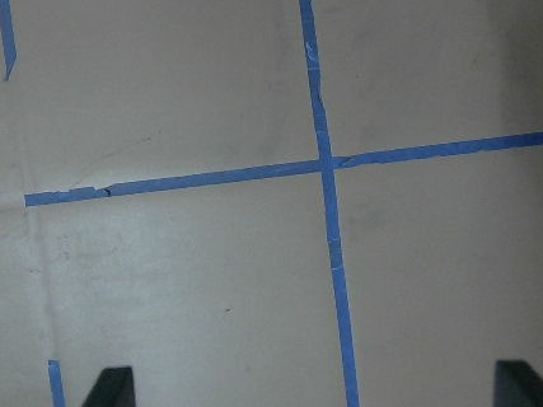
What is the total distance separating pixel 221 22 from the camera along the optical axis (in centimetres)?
46.0

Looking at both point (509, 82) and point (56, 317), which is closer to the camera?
point (509, 82)

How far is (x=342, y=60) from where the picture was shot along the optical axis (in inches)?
18.08

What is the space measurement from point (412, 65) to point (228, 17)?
0.491 feet

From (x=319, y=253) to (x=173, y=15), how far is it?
0.223 meters

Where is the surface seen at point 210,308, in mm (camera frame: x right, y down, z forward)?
(-50, 86, 492)

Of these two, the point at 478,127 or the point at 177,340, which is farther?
the point at 177,340

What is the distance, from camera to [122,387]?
0.450 ft

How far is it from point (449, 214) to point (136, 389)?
0.295m

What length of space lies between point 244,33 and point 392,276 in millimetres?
227

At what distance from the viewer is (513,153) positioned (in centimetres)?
46.2

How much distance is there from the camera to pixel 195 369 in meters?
0.500

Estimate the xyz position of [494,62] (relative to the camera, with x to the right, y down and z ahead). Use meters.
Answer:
(0.173, -0.109, 0.454)

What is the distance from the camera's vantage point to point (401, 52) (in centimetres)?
45.6

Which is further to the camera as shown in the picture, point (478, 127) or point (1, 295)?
point (1, 295)

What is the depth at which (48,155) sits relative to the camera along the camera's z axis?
482mm

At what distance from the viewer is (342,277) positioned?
1.584 feet

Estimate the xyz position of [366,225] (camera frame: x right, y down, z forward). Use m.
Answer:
(0.076, 0.018, 0.476)

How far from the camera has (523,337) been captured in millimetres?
482

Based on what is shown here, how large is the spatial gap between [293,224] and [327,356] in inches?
4.42

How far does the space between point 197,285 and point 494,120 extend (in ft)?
0.887
